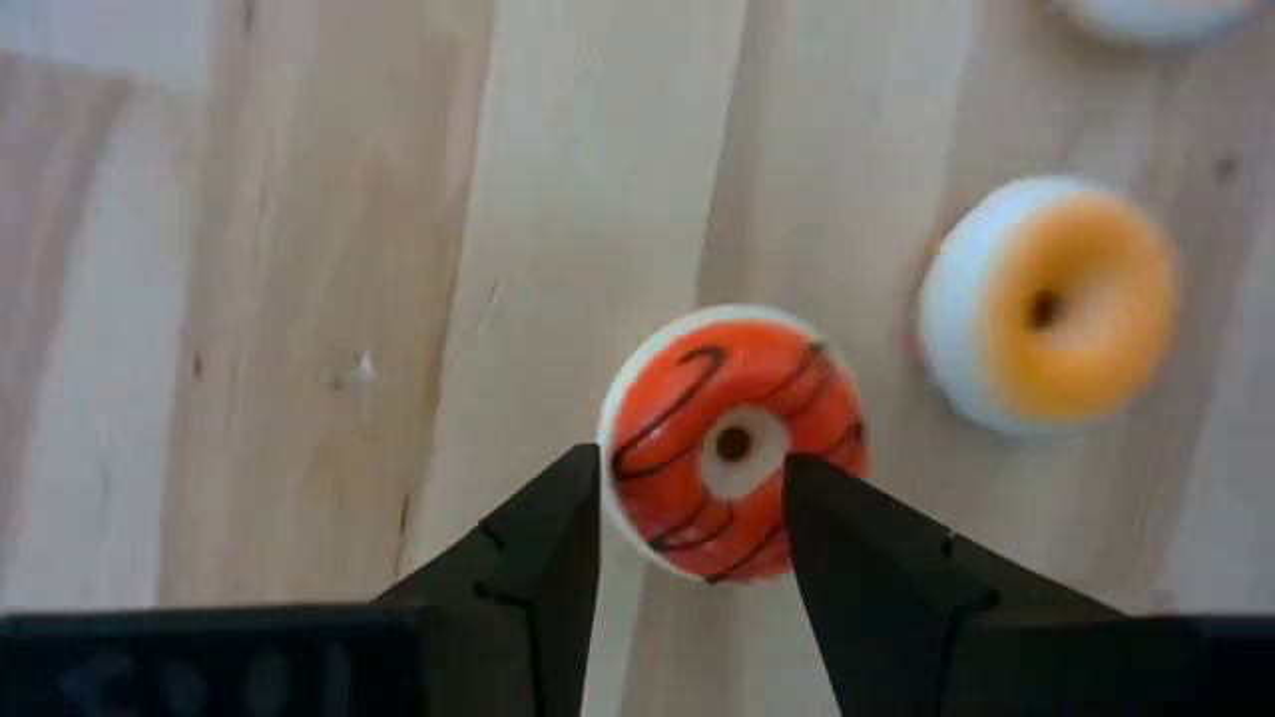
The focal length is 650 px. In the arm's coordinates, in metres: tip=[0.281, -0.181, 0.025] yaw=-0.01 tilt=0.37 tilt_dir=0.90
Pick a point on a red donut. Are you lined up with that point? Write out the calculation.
Red donut: at (732, 441)
Spot straight below the gripper: (700, 477)
Gap right in the picture ~ 0.008 m
Gap up in the picture ~ 0.004 m
Picture right, in the arm's axes = (cos(yaw), sin(yaw)) = (cos(-0.01), sin(-0.01)) = (1.000, -0.010)
Picture up, in the arm's axes = (-sin(yaw), cos(yaw)) = (0.010, 1.000)
Move = gap right * picture right + gap up * picture up = 0.008 * (1.000, -0.010) + 0.004 * (0.010, 1.000) = (0.008, 0.004) m
Target = tip + move = (0.281, -0.181) + (0.008, 0.004) = (0.289, -0.177) m
Length of the move = sqrt(0.008**2 + 0.004**2) = 0.009 m
Lined up (within 0.02 m)? 0.009 < 0.02, so yes
